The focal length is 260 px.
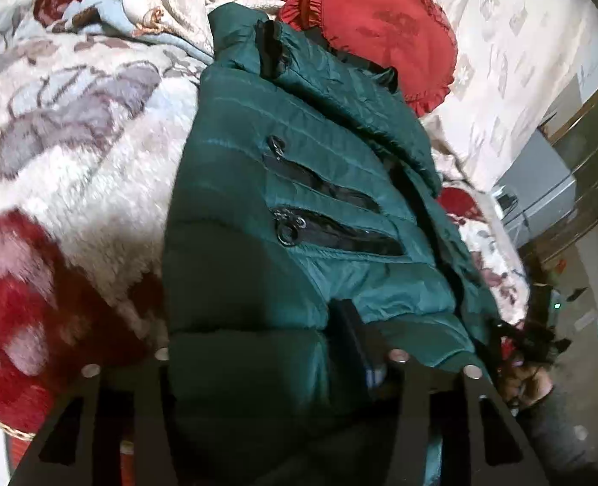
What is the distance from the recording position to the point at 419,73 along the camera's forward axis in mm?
417

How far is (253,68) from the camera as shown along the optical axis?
0.208 metres

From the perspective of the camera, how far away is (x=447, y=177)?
61.5 centimetres

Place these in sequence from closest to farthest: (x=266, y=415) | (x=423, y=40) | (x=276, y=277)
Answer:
1. (x=266, y=415)
2. (x=276, y=277)
3. (x=423, y=40)

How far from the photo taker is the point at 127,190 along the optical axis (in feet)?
0.364

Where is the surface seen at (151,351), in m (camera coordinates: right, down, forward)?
(-0.062, 0.047, 0.093)

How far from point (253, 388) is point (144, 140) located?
0.471 feet

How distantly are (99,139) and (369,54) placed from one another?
0.448m

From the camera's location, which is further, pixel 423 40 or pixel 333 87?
pixel 423 40

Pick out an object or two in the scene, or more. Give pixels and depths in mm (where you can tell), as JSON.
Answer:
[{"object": "floral blanket", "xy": [83, 134], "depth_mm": 92}, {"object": "red pillow", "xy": [373, 23]}]

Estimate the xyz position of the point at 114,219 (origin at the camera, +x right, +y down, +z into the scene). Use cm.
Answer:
(-8.6, -1.1, 10.1)

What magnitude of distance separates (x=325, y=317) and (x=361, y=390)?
0.038m

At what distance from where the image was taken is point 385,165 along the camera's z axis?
0.943 ft

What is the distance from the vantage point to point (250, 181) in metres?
0.129

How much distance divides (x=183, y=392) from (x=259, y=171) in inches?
4.42

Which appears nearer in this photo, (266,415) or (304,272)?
(266,415)

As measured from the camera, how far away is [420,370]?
0.229ft

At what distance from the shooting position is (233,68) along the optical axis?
19.9 centimetres
